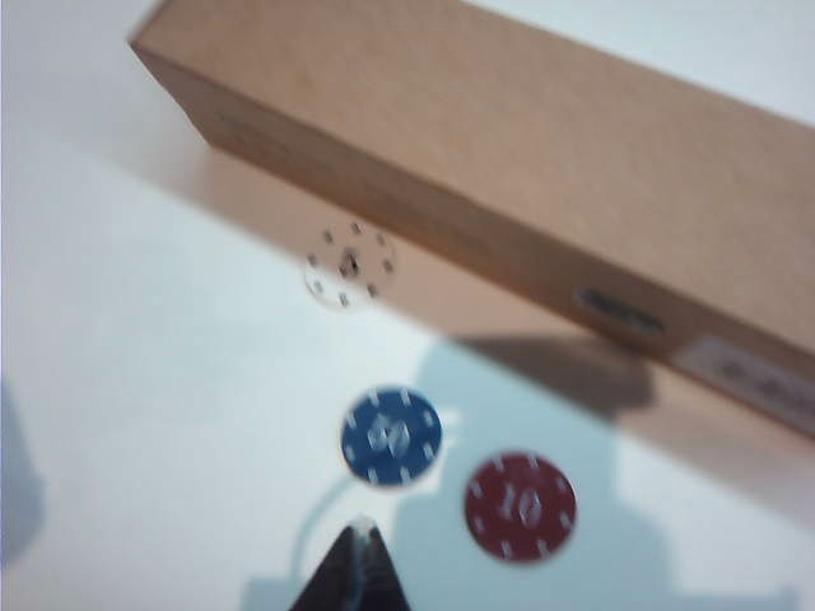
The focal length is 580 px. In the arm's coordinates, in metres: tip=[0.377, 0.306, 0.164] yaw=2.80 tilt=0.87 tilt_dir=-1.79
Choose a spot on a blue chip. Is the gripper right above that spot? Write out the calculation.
Blue chip: pixel (391, 432)
Where the gripper would land: (440, 509)
Error right in the picture: about -0.018 m
Error up in the picture: about 0.027 m
Picture right, in the arm's axes = (cos(yaw), sin(yaw)) = (cos(2.80), sin(2.80)) = (-0.942, 0.335)
Picture up, in the arm's axes = (-sin(yaw), cos(yaw)) = (-0.335, -0.942)
Move = error right * picture right + error up * picture up = -0.018 * (-0.942, 0.335) + 0.027 * (-0.335, -0.942) = (0.008, -0.031) m
New position = tip + move = (0.377, 0.306) + (0.008, -0.031) = (0.385, 0.275) m
Length of the move = sqrt(0.008^2 + (-0.031)^2) = 0.032 m
Lined up (within 0.02 m)? 0.032 >= 0.02, so no
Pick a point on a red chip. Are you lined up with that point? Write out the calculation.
Red chip: pixel (518, 499)
Where the gripper would land: (440, 509)
Error right in the picture: about 0.028 m
Error up in the picture: about 0.005 m
Picture right, in the arm's axes = (cos(yaw), sin(yaw)) = (cos(2.80), sin(2.80)) = (-0.942, 0.335)
Picture up, in the arm's axes = (-sin(yaw), cos(yaw)) = (-0.335, -0.942)
Move = error right * picture right + error up * picture up = 0.028 * (-0.942, 0.335) + 0.005 * (-0.335, -0.942) = (-0.028, 0.005) m
New position = tip + move = (0.377, 0.306) + (-0.028, 0.005) = (0.349, 0.311) m
Length of the move = sqrt((-0.028)^2 + 0.005^2) = 0.028 m
Lined up (within 0.02 m)? 0.028 >= 0.02, so no
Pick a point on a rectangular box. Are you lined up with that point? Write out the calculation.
Rectangular box: pixel (632, 197)
Where the gripper would land: (440, 509)
Error right in the picture: about 0.062 m
Error up in the picture: about 0.087 m
Picture right, in the arm's axes = (cos(yaw), sin(yaw)) = (cos(2.80), sin(2.80)) = (-0.942, 0.335)
Picture up, in the arm's axes = (-sin(yaw), cos(yaw)) = (-0.335, -0.942)
Move = error right * picture right + error up * picture up = 0.062 * (-0.942, 0.335) + 0.087 * (-0.335, -0.942) = (-0.088, -0.061) m
New position = tip + move = (0.377, 0.306) + (-0.088, -0.061) = (0.289, 0.245) m
Length of the move = sqrt((-0.088)^2 + (-0.061)^2) = 0.107 m
Lined up (within 0.02 m)? 0.107 >= 0.02, so no
